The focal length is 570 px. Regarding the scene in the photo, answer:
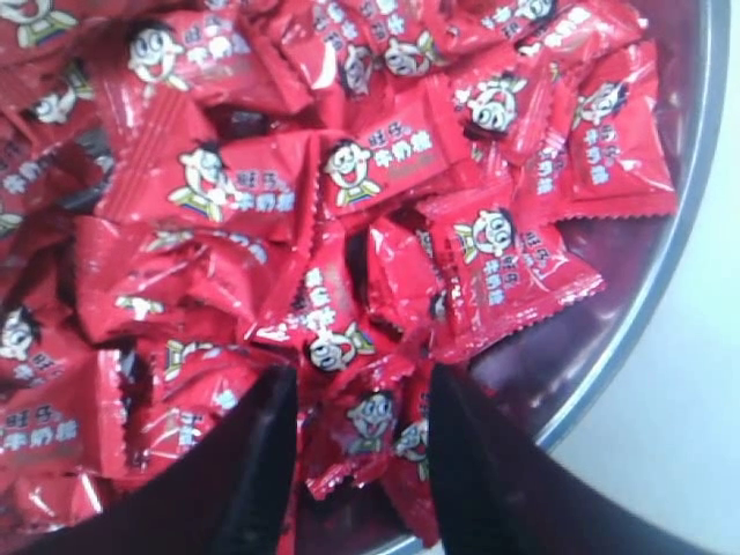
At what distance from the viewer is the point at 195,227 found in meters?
0.120

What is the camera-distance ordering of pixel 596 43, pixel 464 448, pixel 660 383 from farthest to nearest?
pixel 660 383, pixel 596 43, pixel 464 448

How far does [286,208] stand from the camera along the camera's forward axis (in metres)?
0.126

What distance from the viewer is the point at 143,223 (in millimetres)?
120

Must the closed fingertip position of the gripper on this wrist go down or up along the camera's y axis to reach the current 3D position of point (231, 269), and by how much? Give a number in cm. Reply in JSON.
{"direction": "up", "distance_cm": 2.8}

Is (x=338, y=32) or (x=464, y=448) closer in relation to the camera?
(x=464, y=448)

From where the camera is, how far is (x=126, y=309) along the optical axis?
133 mm

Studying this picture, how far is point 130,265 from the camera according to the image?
12.0 centimetres

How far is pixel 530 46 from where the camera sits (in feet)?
0.483

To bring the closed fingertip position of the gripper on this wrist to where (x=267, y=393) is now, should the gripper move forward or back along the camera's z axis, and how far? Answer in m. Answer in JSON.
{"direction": "back", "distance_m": 0.021}

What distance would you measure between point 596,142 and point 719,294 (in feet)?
0.367

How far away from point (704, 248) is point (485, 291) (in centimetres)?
11.1

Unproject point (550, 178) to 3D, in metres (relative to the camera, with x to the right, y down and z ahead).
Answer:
(0.051, -0.021, 0.160)

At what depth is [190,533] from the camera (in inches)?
2.41

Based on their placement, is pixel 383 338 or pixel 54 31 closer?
pixel 54 31

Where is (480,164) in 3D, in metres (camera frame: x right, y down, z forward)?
(0.030, -0.024, 0.152)

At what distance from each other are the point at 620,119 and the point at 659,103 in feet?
0.043

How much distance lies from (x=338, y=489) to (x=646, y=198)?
114mm

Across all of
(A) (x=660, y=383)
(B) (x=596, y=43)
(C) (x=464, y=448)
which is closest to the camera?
(C) (x=464, y=448)

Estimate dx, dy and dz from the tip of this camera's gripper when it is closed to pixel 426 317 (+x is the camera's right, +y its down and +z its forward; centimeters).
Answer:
(1.4, -1.6, 1.8)

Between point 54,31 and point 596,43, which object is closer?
point 54,31

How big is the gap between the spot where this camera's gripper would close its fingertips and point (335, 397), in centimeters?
1.9

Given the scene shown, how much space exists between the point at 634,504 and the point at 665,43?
186 millimetres

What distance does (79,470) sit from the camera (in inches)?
5.11

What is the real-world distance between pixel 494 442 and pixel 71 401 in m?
0.094

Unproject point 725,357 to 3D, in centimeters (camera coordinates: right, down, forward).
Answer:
(14.3, 4.2, 23.1)

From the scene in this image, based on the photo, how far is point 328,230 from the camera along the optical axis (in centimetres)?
14.1
